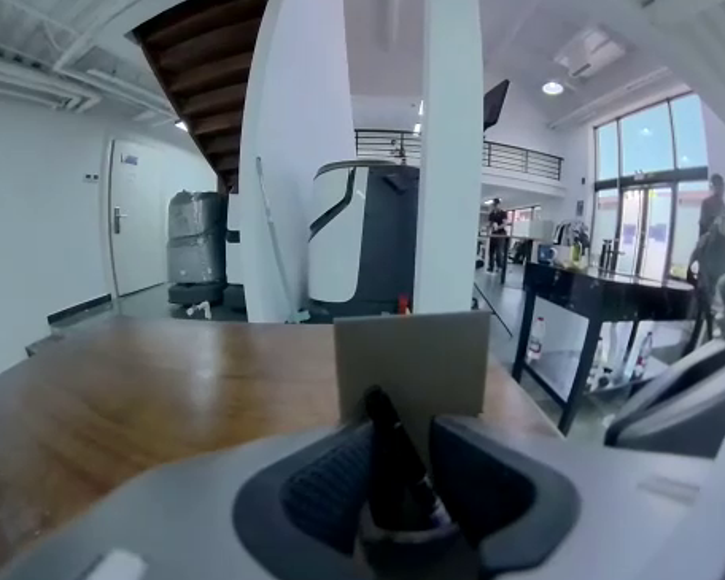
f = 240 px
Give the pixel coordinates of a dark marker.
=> (391, 463)
